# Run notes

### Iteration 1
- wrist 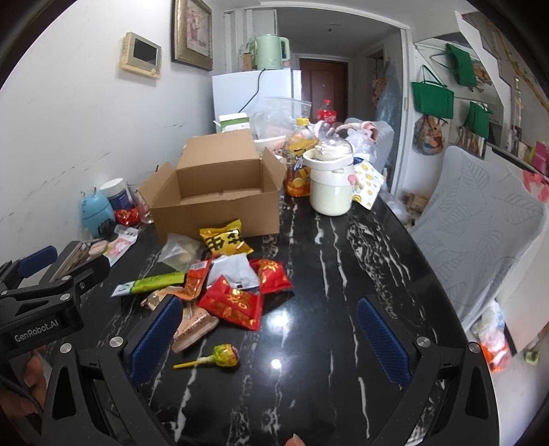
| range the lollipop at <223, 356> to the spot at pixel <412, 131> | 223.3 cm |

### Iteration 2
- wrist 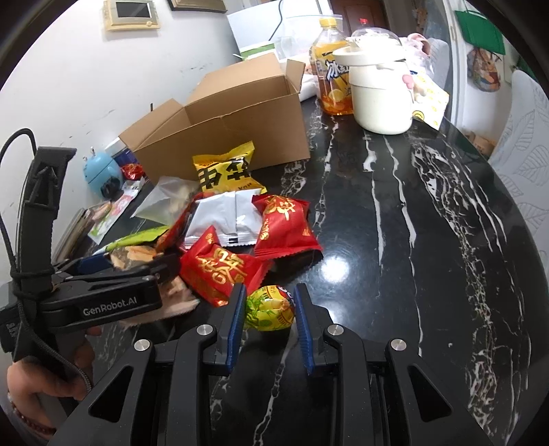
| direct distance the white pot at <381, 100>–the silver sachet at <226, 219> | 25.0 cm |

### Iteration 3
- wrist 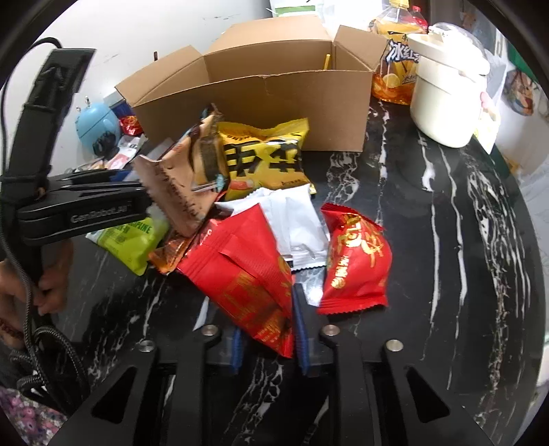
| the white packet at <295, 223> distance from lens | 13.5 cm |
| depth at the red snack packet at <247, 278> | 7.6 cm |

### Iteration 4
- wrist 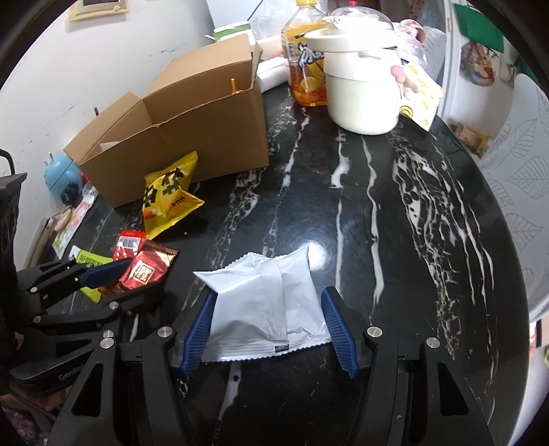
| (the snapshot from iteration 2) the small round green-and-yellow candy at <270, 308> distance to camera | 10.1 cm |
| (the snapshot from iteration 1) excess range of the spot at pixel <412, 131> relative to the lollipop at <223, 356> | 132.8 cm |
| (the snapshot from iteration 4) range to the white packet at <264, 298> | 10.1 cm |
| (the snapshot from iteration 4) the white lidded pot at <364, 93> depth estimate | 17.2 cm |
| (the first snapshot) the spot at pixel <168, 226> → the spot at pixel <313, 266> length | 26.0 cm |
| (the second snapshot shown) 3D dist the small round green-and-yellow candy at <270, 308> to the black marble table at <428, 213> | 16.5 cm |
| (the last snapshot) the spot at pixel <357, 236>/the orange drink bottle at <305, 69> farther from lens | The orange drink bottle at <305, 69> |
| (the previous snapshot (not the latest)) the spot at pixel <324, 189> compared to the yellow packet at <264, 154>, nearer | The yellow packet at <264, 154> |
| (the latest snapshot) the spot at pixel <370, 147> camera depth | 21.2 cm |
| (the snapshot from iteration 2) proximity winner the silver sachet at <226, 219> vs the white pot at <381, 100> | The silver sachet |
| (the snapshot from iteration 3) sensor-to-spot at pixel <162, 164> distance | 10.3 cm |
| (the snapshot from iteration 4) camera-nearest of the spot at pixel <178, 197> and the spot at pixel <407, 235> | The spot at pixel <407, 235> |
